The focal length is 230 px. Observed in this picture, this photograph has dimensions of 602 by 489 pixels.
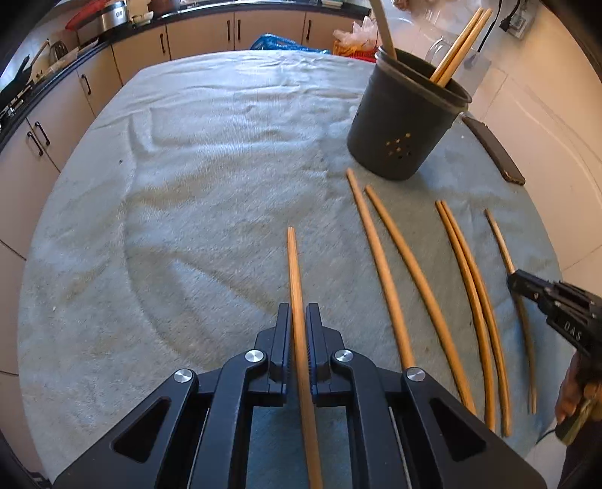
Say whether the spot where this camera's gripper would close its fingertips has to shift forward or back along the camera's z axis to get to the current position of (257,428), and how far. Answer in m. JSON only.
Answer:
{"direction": "back", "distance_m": 0.033}

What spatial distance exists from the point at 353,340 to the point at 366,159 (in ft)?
0.480

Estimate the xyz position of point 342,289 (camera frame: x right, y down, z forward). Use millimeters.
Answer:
(27, 24, 140)

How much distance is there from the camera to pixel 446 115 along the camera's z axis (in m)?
0.118

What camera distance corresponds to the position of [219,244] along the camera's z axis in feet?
0.467

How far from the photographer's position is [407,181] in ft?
0.633

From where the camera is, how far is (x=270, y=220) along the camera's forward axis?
154 millimetres

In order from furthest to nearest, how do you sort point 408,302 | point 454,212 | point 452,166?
1. point 452,166
2. point 454,212
3. point 408,302

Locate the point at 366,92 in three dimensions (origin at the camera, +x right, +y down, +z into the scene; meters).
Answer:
(0.054, -0.127, 0.149)

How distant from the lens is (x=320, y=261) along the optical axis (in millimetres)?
146

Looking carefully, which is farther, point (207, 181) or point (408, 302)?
point (207, 181)

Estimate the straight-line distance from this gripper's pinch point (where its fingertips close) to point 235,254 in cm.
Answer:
5.2

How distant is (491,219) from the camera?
19.2 cm

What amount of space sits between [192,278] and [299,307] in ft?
0.221

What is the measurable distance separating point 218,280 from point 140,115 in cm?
24.5

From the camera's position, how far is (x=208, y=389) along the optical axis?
0.063m

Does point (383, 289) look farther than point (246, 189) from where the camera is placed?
No

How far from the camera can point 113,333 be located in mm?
105

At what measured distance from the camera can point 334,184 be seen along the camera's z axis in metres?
0.176

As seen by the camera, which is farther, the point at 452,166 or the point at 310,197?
the point at 452,166

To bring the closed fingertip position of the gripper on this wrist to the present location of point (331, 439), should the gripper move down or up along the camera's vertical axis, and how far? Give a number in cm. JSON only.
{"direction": "down", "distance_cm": 7.3}

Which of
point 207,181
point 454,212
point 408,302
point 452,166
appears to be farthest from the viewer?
point 452,166

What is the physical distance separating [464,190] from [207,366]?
11.33 inches

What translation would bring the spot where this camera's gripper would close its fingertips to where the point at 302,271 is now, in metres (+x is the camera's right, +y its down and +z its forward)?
(0.002, -0.022, 0.011)

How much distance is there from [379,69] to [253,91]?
17.3 centimetres

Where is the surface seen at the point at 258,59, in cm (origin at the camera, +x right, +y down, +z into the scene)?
(-6.9, -32.5, 29.0)

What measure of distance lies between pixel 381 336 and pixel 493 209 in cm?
22.3
